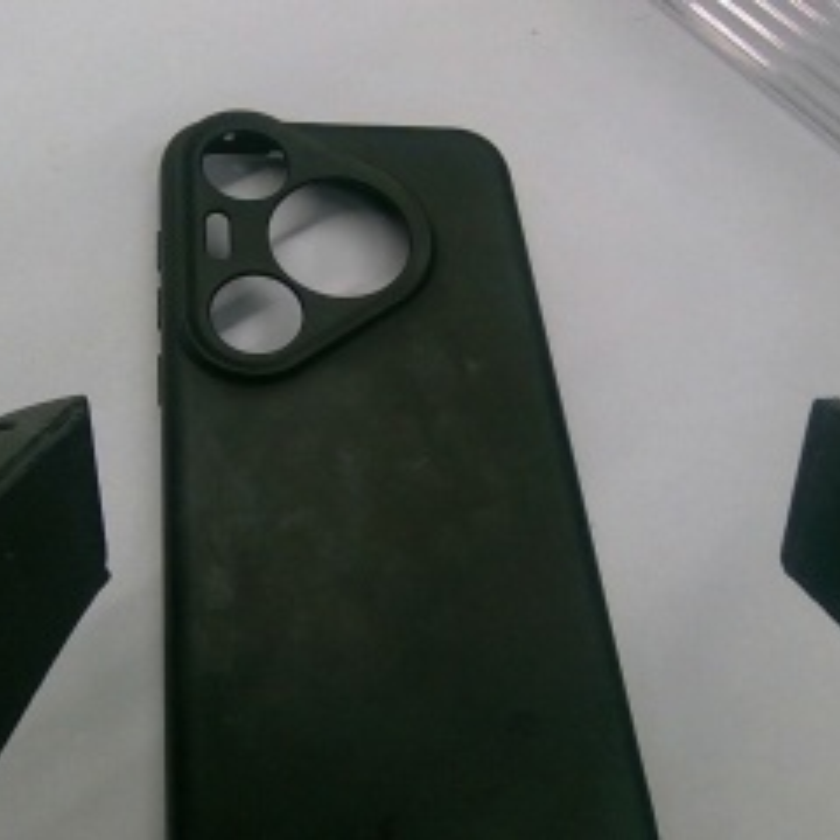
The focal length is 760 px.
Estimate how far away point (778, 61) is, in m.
0.215
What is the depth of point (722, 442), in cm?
16.4
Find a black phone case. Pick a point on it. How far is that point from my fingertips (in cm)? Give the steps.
Where the fingertips would meet: at (431, 433), depth: about 11.2 cm
Black phone case: at (397, 694), depth: about 12.4 cm
Forward = object depth - fingertip depth = 12.4 - 11.2 = 1.2 cm
Right of the fingertips: about -0.4 cm
Down from the fingertips: about 4.3 cm
Total distance = sqrt(forward^2 + right^2 + down^2) = sqrt(1.2^2 + (-0.4)^2 + 4.3^2) = 4.5 cm
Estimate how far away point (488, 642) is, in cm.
12.9
